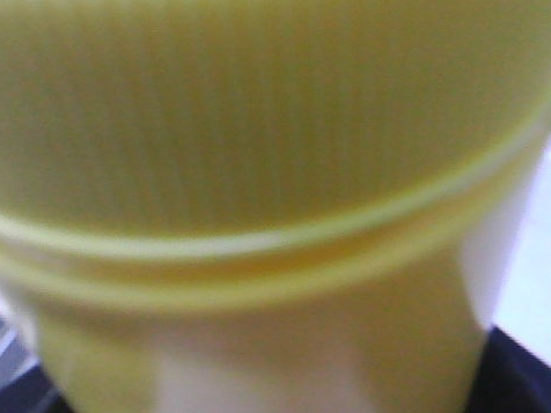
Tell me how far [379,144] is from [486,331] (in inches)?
1.52

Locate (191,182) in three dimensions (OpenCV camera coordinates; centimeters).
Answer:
(-0.8, -0.2, 5.8)

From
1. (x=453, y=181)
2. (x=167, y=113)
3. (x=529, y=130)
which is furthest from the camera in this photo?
(x=529, y=130)

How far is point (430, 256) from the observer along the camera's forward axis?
8.1cm

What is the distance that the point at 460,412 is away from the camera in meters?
0.086

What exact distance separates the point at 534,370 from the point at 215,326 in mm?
44

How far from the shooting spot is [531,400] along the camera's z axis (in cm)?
7.2

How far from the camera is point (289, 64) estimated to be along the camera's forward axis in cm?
5.5

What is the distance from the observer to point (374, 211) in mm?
70

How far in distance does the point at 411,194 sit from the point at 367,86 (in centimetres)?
2.3

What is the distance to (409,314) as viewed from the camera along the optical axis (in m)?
0.070

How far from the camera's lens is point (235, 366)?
0.204 ft

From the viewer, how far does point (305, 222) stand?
0.209 ft

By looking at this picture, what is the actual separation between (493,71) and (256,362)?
0.072 m

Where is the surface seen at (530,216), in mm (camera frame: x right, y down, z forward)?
(142, 6, 317)

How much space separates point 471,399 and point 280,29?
6.2 cm

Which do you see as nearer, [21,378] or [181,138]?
[181,138]

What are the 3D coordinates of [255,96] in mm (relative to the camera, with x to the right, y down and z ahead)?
(-2, -11, 55)

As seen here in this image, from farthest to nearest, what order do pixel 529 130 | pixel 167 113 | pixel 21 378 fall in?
pixel 529 130
pixel 21 378
pixel 167 113

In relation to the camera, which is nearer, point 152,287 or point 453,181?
point 152,287

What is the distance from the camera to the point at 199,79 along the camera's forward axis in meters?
0.053

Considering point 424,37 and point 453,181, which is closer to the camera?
point 424,37
